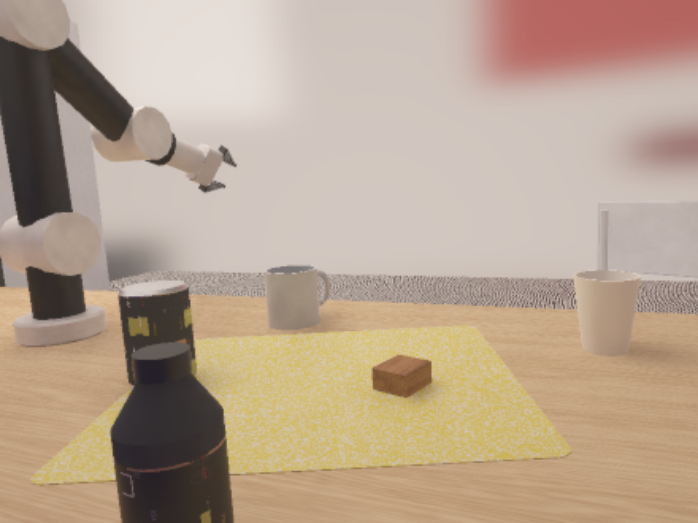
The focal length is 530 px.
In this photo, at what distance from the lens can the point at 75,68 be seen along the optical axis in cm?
82.9

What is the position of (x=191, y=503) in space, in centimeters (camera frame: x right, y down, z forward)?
(-8.2, 12.6, 27.7)

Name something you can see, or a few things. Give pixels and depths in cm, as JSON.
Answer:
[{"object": "bottle", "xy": [173, 481], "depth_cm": 27.2}, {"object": "can", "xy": [156, 317], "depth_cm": 57.1}, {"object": "block", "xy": [402, 376], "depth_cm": 51.7}, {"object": "mug", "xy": [294, 297], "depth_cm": 78.9}]

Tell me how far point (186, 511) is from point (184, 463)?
1.02 inches

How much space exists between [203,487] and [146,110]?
841 mm

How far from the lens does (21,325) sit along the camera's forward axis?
0.79m

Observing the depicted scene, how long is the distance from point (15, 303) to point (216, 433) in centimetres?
104.5

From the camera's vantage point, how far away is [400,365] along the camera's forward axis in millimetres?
541

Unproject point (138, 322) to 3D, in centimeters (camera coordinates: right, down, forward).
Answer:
(-22.3, 6.6, 57.0)

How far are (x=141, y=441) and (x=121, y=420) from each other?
0.065ft

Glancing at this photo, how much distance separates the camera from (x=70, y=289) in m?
0.81

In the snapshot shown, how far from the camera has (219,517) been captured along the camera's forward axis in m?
0.29

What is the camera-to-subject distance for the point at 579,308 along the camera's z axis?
24.32 inches

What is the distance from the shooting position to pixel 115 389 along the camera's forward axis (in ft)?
1.96

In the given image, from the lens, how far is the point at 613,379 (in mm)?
534
